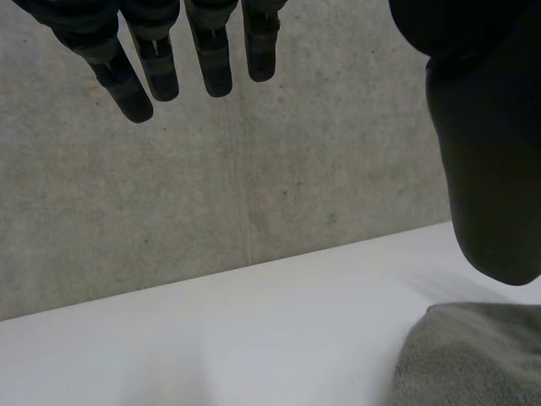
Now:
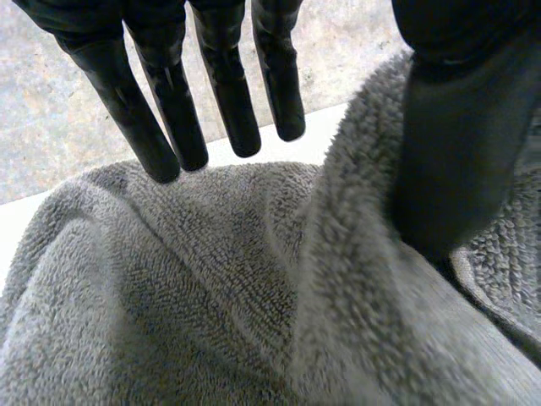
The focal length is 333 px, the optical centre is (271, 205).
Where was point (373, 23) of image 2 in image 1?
[394, 173]
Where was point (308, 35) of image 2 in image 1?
[334, 182]
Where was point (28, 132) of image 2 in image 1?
[74, 252]
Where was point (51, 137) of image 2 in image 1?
[94, 257]
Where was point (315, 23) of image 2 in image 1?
[342, 171]
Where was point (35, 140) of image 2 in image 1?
[78, 260]
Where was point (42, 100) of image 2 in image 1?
[93, 226]
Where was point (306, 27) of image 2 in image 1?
[333, 175]
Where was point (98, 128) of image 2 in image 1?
[136, 252]
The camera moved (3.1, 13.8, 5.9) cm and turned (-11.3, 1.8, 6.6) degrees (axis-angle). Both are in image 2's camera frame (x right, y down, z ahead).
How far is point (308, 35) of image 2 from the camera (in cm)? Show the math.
In image 1: (334, 182)
Lens distortion: small
With the camera's turn undone = (334, 182) rotated by (11.3, -1.8, -6.6) degrees = (318, 108)
Disparity in y = 108 − 35 = 73 px
Pixels from centre = 108 − 205 = -97 px
Depth = (focal length × move down − pixels from centre × move ahead) / disparity = (333 × 13.8 − (-97) × 5.9) / 73 = (4595.4 − (-572.3)) / 73 = 5167.7 / 73 = 70.8 cm
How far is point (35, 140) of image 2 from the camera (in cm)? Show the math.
In image 1: (78, 260)
Lens distortion: small
With the camera's turn undone = (78, 260) rotated by (11.3, -1.8, -6.6) degrees = (72, 217)
Disparity in y = 217 − 140 = 77 px
Pixels from centre = 217 − 205 = 12 px
Depth = (focal length × move down − pixels from centre × move ahead) / disparity = (333 × 13.8 − 12 × 5.9) / 77 = (4595.4 − 70.8) / 77 = 4524.6 / 77 = 58.8 cm
